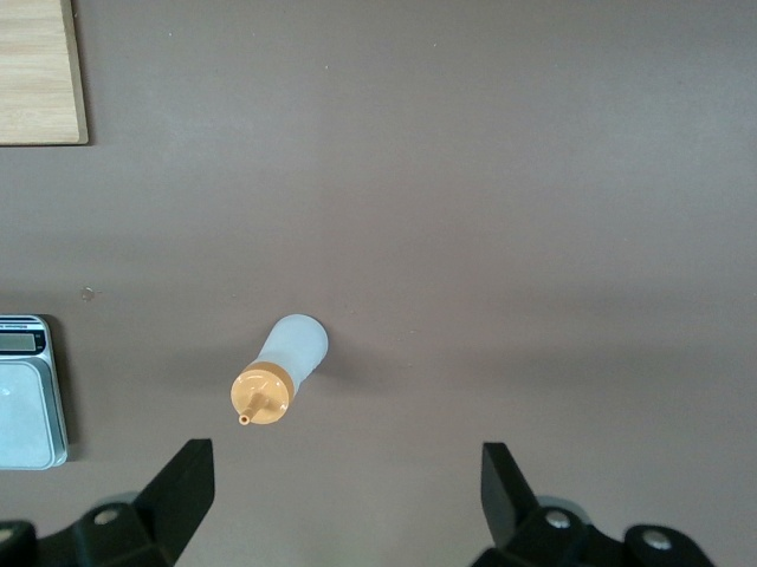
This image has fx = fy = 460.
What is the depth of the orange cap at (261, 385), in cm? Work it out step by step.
Actual size ≈ 5.4 cm
Edge pixels: (260, 361), (264, 423)
Size in the image = √((264 - 260)² + (423 - 361)²) = 62 px
Distance from the camera = focal length · actual size / size in the image = 460 · 5.4 / 62 = 40.1 cm
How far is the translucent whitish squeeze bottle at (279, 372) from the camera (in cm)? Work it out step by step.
Actual size ≈ 4.8 cm
Edge pixels: (257, 357), (299, 386)
Size in the image = √((299 - 257)² + (386 - 357)²) = 51 px
Distance from the camera = focal length · actual size / size in the image = 460 · 4.8 / 51 = 43.3 cm
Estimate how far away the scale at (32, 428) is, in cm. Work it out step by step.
Actual size ≈ 19.7 cm
Edge pixels: (33, 315), (33, 469)
Size in the image = 469 - 315 = 154 px
Distance from the camera = focal length · actual size / size in the image = 460 · 19.7 / 154 = 58.8 cm
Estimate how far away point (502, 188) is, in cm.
50.9
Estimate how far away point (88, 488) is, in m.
0.618
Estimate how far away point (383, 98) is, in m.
0.497
